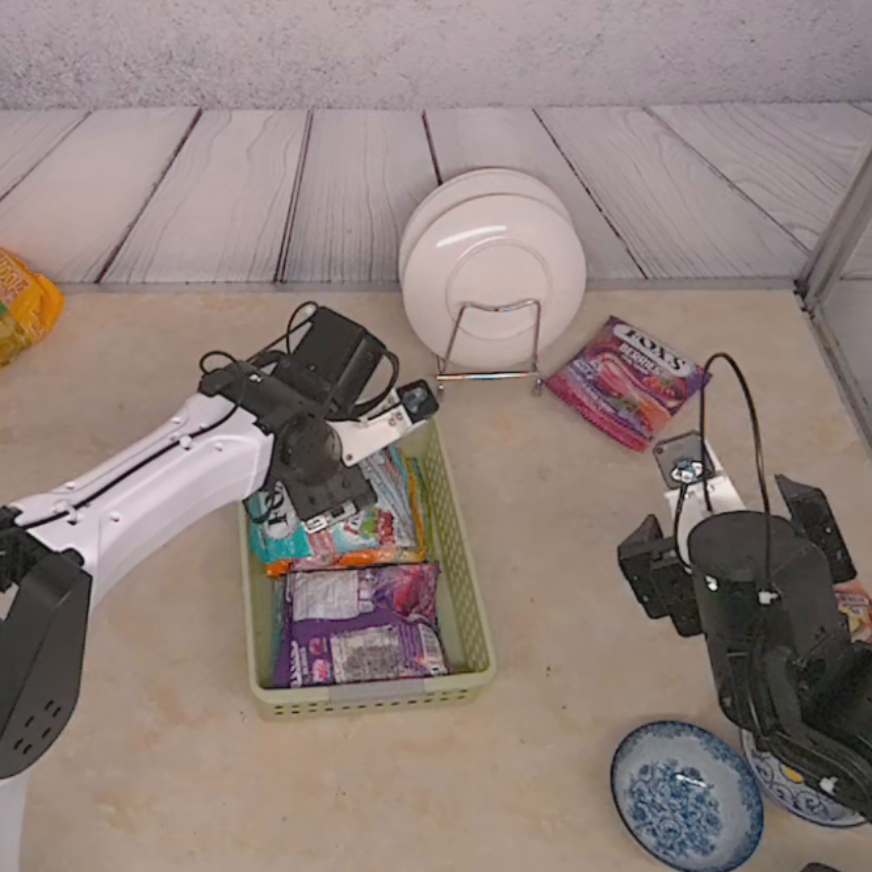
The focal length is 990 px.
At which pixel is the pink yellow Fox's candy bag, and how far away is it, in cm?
(418, 554), 94.7 cm
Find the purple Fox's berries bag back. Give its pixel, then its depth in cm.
(339, 624), 88.6 cm
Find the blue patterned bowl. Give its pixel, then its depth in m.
(683, 796), 0.833 m
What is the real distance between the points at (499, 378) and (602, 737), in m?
0.407
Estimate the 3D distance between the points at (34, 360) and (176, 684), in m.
0.435
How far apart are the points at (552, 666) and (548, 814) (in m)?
0.132
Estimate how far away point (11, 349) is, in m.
1.152
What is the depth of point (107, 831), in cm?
83.0
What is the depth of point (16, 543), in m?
0.529
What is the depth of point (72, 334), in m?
1.208
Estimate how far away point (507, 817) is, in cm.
83.1
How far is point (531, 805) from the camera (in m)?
0.840
